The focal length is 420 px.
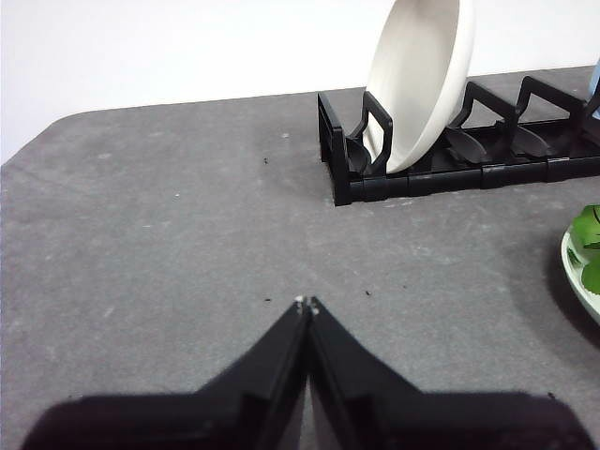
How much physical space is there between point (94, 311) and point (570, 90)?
28.50 inches

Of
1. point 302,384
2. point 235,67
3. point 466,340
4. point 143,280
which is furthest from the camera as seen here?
point 235,67

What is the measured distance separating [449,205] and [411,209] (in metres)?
0.036

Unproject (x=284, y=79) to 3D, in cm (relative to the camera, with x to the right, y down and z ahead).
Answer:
(-3.8, -24.9, 72.6)

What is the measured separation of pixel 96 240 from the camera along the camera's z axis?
38.0cm

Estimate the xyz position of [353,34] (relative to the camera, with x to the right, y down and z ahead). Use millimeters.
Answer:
(77, -315, 702)

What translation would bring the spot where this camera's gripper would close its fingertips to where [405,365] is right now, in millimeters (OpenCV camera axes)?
(58, 55, 119)

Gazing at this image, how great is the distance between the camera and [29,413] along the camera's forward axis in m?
0.239

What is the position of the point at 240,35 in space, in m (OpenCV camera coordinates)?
(-0.106, -0.304, 0.682)

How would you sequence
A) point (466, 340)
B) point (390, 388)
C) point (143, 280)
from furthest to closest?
point (143, 280), point (466, 340), point (390, 388)

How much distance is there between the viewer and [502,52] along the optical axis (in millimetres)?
754

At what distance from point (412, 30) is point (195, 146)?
29.3 cm

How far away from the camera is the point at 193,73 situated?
70.4 centimetres

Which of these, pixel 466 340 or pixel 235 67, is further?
pixel 235 67

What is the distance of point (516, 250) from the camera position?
335 millimetres

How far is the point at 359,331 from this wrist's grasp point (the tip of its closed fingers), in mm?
152

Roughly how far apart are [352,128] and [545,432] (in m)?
0.546

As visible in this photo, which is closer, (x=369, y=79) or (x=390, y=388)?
(x=390, y=388)

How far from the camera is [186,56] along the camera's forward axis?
68.9 centimetres

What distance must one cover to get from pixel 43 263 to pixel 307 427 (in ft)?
0.873

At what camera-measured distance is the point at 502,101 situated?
16.08 inches

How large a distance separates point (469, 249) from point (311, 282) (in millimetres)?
129

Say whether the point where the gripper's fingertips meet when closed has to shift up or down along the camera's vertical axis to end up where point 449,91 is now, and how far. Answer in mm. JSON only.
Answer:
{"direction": "up", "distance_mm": 129}

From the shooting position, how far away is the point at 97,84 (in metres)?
0.696

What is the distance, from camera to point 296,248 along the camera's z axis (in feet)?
1.159

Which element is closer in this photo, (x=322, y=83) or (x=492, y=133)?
(x=492, y=133)

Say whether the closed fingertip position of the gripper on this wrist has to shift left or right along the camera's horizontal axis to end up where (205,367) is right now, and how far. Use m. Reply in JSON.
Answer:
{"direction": "left", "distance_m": 0.061}
